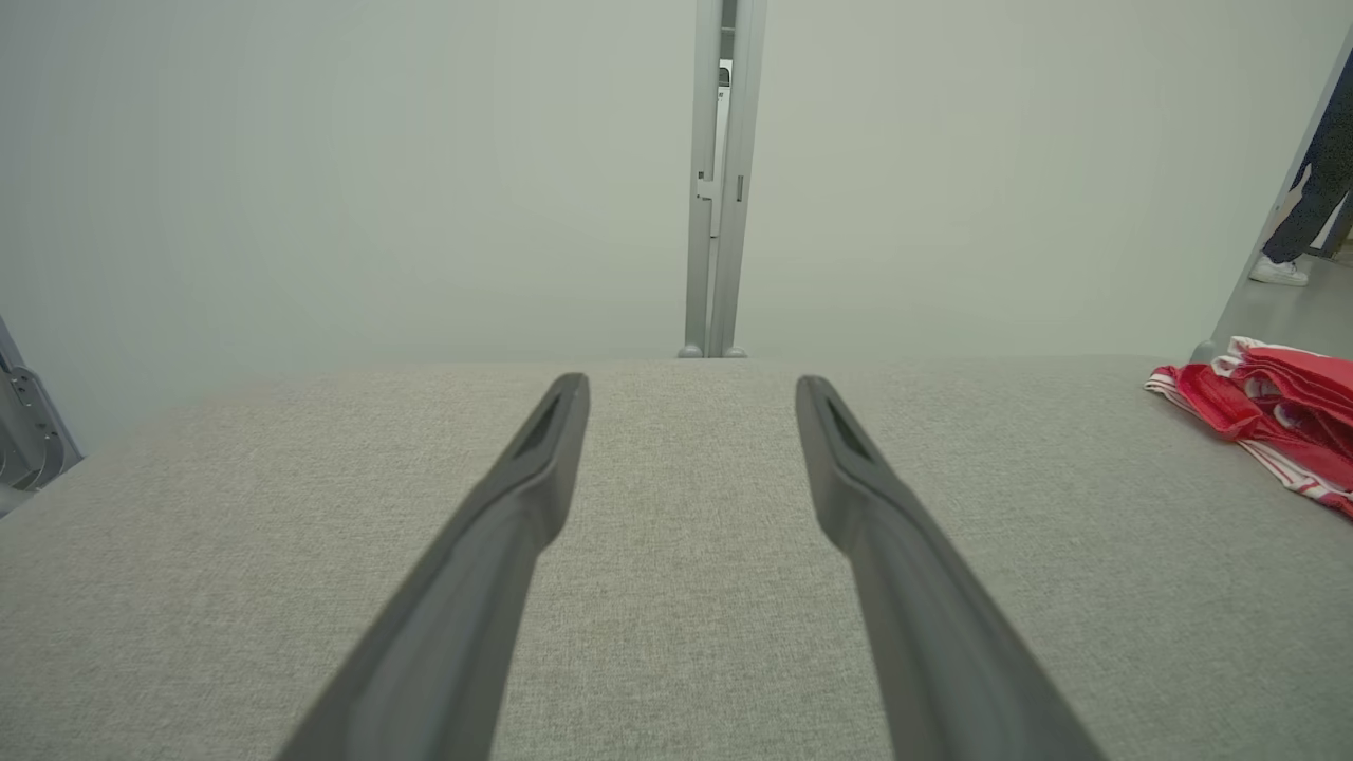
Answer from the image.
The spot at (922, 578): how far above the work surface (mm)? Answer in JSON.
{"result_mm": 163}
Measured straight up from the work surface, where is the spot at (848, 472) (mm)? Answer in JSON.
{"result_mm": 164}
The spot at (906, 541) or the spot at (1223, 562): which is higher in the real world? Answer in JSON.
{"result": "spot at (906, 541)"}
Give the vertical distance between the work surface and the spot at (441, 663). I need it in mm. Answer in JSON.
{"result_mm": 162}
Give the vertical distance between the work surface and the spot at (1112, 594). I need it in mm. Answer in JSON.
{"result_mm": 0}
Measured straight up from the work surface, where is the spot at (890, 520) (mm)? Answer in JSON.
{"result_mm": 163}
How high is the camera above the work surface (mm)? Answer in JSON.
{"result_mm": 218}
